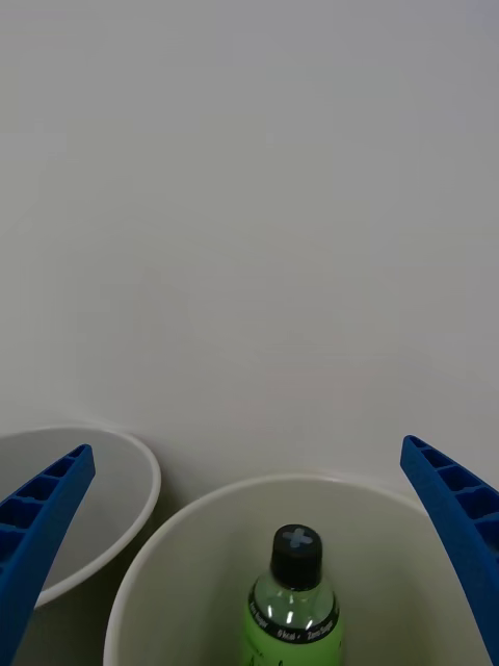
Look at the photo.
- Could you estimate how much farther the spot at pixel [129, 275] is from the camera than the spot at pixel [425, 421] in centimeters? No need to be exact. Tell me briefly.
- Roughly 6 cm farther from the camera.
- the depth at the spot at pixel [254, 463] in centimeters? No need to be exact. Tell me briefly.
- 32 cm from the camera.
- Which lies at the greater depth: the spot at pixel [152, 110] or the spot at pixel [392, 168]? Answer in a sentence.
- It would be the spot at pixel [152, 110].
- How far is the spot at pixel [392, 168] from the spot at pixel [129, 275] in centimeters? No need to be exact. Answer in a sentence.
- They're about 20 cm apart.
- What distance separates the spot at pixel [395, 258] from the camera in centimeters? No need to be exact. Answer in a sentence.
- I'd estimate 24 cm.
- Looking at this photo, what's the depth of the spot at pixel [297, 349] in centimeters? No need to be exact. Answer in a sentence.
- I'd estimate 28 cm.
